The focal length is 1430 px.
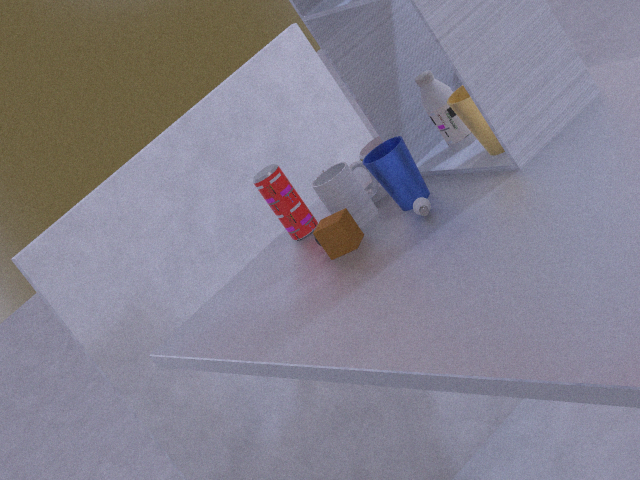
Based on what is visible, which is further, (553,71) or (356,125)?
(356,125)

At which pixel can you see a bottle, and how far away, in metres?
(443, 112), 2.330 metres

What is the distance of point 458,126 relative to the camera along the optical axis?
92.07 inches

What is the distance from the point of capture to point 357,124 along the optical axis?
2.976 metres

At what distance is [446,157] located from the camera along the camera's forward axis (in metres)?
2.366

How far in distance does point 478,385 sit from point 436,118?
0.762 meters

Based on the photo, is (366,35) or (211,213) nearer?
(366,35)

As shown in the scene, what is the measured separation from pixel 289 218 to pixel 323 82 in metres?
0.560

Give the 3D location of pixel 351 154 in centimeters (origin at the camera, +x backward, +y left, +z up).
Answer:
(-296.5, -6.5, 17.8)

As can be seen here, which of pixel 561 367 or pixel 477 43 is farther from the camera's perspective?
pixel 477 43

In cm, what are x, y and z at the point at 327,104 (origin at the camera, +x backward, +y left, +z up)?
(-294.0, -1.5, 27.9)

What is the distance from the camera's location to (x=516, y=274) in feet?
6.030

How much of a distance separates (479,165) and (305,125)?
736 millimetres

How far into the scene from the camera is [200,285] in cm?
277.1

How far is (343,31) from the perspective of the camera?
2362mm

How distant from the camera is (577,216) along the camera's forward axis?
1.879m

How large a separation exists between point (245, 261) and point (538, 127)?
0.845 meters

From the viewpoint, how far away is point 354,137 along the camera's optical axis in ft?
9.747

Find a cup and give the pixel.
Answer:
(397, 172)
